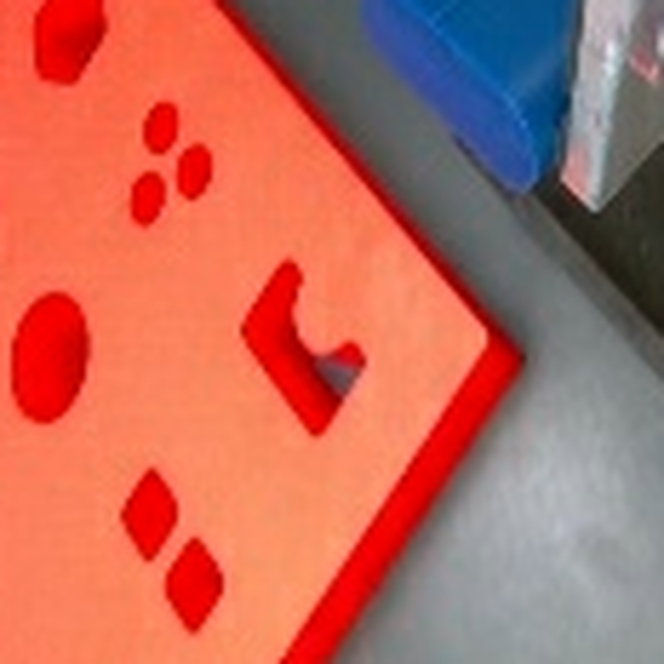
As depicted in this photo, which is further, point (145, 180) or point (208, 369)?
point (145, 180)

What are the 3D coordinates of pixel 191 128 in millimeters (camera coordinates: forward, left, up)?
(326, 49, 55)

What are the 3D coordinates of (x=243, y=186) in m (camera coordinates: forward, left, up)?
(0.315, 0.030, 0.038)

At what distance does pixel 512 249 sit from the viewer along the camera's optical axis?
0.323m

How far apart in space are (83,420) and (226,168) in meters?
0.084

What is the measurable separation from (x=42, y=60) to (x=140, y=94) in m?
0.053

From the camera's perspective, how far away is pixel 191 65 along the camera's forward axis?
32.9 centimetres

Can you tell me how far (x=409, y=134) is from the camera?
0.344 meters

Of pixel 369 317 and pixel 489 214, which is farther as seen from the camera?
pixel 489 214

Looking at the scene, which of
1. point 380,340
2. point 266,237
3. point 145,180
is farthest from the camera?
point 145,180

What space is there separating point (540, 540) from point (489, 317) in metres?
0.061

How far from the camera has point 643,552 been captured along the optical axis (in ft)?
0.966

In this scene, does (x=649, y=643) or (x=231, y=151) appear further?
(x=231, y=151)

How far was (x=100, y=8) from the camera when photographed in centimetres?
37.0

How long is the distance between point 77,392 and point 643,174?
224 mm

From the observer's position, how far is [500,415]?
0.319 meters

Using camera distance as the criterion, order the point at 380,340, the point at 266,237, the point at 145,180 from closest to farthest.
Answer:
the point at 380,340 → the point at 266,237 → the point at 145,180

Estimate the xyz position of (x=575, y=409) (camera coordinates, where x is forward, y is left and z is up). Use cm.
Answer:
(30.8, -8.5, -2.0)

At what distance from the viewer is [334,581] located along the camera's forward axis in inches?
11.42

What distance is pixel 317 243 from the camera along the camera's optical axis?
30.0 centimetres

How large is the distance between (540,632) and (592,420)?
0.057 m

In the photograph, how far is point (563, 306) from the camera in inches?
12.32

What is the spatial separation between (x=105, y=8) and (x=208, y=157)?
0.064m
